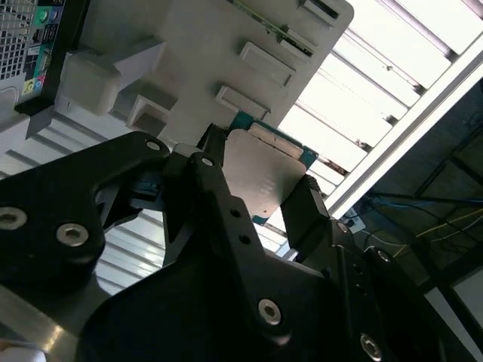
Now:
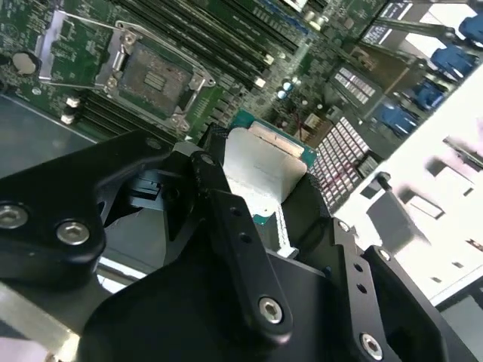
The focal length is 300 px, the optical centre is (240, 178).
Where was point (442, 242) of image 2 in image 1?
hidden
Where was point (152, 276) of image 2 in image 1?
on the gripper
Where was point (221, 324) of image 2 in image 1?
on the gripper
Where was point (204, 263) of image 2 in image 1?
on the gripper
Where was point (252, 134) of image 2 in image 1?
moved
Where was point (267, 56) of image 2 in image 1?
out of view
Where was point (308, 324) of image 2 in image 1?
on the gripper
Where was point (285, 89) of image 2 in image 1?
out of view
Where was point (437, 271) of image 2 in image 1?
hidden
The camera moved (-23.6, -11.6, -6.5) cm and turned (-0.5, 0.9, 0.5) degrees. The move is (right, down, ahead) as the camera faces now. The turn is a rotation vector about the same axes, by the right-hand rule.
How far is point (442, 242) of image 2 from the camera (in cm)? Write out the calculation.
Match in image 1: hidden, so can't triangulate
Estimated depth ≈ 42.6 cm
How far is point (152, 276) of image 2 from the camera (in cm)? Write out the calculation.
Match in image 1: it moves with the camera, so can't triangulate
Estimated depth ≈ 6.9 cm
